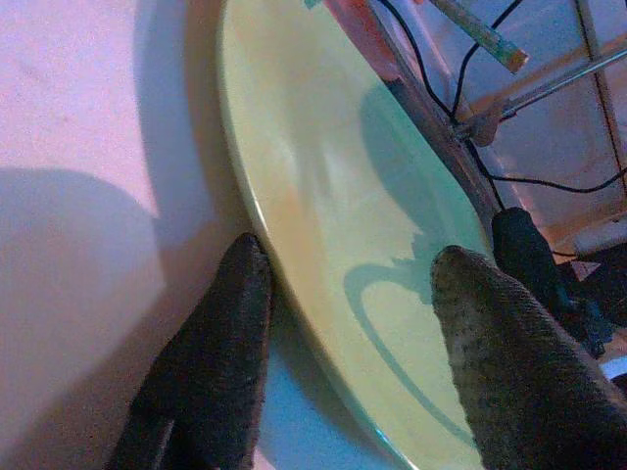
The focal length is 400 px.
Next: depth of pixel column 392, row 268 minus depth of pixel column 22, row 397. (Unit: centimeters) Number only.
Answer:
10.7
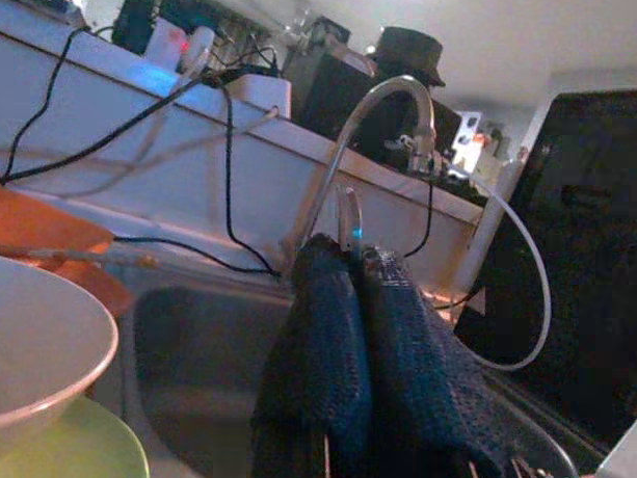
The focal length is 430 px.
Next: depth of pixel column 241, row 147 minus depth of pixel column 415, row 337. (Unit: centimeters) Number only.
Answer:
55.9
